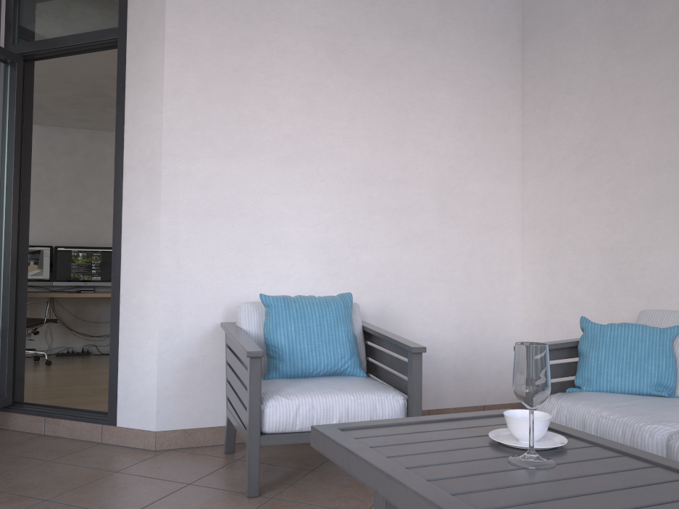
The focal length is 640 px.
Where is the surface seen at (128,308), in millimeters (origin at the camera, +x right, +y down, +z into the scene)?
(-1104, 282, 3353)

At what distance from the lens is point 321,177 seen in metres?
3.65

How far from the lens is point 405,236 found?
385 cm

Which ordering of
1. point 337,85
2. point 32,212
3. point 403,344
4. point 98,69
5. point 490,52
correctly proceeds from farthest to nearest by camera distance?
point 32,212, point 98,69, point 490,52, point 337,85, point 403,344

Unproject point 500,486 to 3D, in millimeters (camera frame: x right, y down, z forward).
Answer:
(342, 493, 1377)

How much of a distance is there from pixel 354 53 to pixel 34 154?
520 centimetres

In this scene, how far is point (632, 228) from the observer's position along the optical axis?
11.1 ft

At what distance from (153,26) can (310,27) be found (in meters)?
0.87

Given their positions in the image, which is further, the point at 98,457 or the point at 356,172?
the point at 356,172

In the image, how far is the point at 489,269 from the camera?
4.09 m

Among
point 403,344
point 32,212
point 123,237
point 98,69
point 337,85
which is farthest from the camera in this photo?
point 32,212

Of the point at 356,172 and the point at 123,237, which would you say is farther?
the point at 356,172

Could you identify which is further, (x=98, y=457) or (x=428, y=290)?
(x=428, y=290)

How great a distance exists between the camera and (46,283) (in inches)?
289

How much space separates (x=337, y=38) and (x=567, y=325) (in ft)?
7.05

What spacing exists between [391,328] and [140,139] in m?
1.77

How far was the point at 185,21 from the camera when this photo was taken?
3366mm

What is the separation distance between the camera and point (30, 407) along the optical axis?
3.64m

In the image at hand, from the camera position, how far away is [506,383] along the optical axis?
412 cm

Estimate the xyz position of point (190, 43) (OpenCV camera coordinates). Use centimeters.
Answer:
(-79, -112, 337)

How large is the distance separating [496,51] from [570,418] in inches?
97.8

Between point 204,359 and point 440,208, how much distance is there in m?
1.68

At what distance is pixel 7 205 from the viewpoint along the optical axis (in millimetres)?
3626
